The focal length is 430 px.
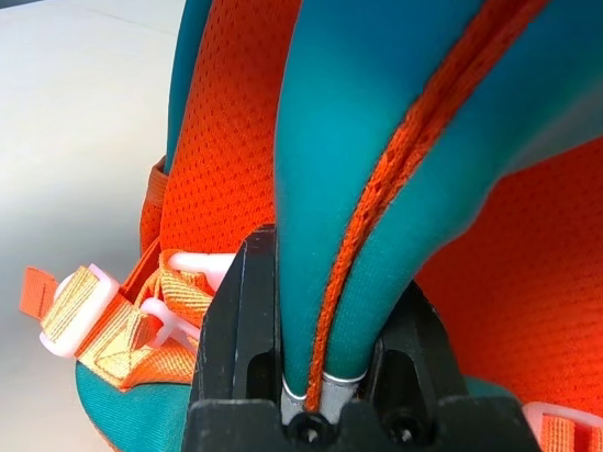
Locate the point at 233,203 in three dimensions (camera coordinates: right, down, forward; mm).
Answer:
(-22, -7, 138)

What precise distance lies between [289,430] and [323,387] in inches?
0.85

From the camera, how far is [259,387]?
2.99 inches

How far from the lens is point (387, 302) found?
76 mm

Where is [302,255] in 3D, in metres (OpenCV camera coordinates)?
(0.000, 0.005, 0.076)

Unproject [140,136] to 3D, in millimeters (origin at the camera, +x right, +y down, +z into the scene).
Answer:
(-145, -80, 380)

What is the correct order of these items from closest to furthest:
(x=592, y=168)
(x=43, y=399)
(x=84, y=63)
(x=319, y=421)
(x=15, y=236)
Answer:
1. (x=319, y=421)
2. (x=592, y=168)
3. (x=43, y=399)
4. (x=15, y=236)
5. (x=84, y=63)

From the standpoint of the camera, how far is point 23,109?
15.64 inches

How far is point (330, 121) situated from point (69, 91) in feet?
1.515

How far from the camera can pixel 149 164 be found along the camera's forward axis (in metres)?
0.349

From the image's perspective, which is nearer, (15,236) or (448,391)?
(448,391)

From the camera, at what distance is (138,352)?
128mm

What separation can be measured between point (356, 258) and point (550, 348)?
0.278 ft

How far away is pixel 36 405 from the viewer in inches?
7.59

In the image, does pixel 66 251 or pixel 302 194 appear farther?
pixel 66 251

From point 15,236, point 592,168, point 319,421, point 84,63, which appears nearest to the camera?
point 319,421

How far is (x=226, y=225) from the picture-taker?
14.1 centimetres

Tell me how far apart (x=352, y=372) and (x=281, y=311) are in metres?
0.017

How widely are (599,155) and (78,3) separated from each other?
0.829m

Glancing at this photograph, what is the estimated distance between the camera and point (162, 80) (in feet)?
1.558

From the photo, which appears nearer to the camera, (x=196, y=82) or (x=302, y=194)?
(x=302, y=194)

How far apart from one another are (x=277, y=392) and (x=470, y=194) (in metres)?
0.047

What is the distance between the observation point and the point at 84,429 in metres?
0.188
